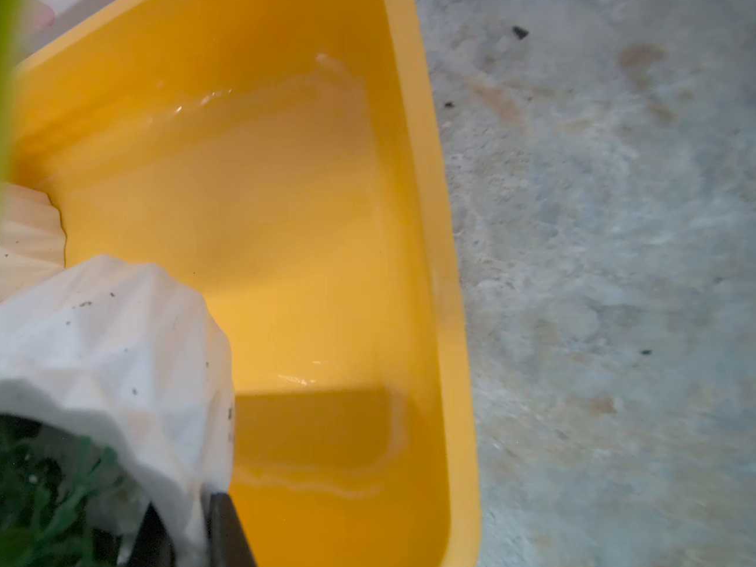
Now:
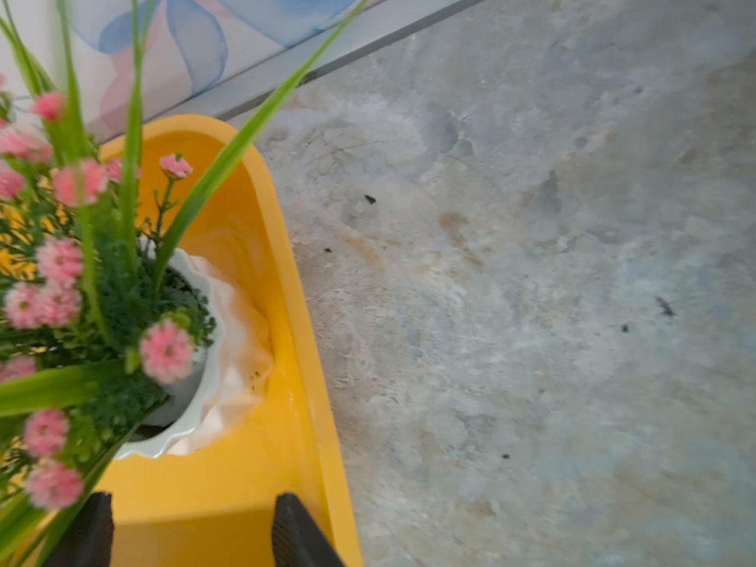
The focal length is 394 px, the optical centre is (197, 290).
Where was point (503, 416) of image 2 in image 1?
[654, 308]
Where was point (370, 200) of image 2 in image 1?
[520, 33]
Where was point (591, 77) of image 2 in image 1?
out of view
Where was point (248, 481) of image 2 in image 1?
[326, 362]
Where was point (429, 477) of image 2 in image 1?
[539, 369]
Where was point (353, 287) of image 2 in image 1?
[476, 153]
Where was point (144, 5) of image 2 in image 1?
out of view
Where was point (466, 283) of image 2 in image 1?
[641, 144]
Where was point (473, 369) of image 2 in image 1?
[624, 252]
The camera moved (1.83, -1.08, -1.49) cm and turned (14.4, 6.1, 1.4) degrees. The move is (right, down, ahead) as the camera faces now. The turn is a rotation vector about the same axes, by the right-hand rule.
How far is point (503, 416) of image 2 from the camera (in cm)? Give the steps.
In image 1: (654, 308)
Lens distortion: small, but non-square pixels can throw off triangulation
Depth by eye ≈ 16.5 cm
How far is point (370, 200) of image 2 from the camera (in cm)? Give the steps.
In image 1: (520, 33)
Lens distortion: small, but non-square pixels can throw off triangulation
Depth by eye ≈ 20.2 cm
